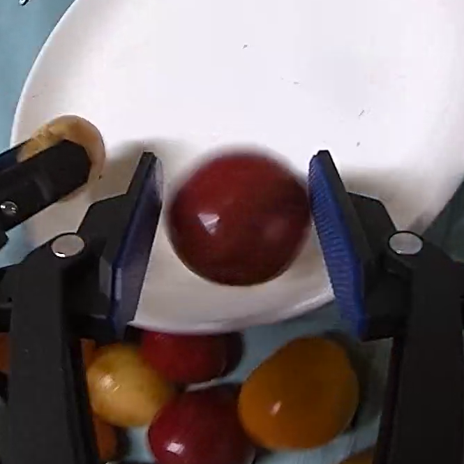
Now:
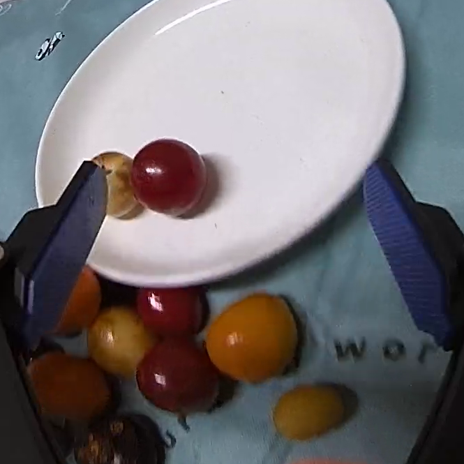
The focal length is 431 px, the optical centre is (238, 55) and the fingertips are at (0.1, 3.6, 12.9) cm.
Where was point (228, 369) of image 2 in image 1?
[268, 442]
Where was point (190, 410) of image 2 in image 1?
out of view
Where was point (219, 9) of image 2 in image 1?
out of view
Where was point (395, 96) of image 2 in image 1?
out of view
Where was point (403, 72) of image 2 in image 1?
out of view
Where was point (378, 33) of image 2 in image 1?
out of view
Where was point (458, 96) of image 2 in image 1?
out of view
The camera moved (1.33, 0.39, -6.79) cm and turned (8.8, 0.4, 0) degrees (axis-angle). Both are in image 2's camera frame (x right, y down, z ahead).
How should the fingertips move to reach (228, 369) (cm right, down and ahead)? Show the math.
Match in image 1: (268, 442)
Lens distortion: too large to triangulate
Estimated depth ~ 14.1 cm
Right of the camera ~ -0.4 cm
Down from the camera ~ 12.8 cm
From the fingertips = (right, down, depth) - fingertips = (-0.4, 12.8, 14.1) - (0.1, 3.6, 12.9) = (-0.5, 9.2, 1.2) cm
Between the fingers? no
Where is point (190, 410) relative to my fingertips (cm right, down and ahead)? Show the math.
Match in image 1: out of view, so can't triangulate
Estimated depth ~ 13.6 cm
Right of the camera ~ -2.0 cm
Down from the camera ~ 15.2 cm
From the fingertips = (right, down, depth) - fingertips = (-2.0, 15.2, 13.6) - (0.1, 3.6, 12.9) = (-2.1, 11.6, 0.7) cm
Between the fingers? no
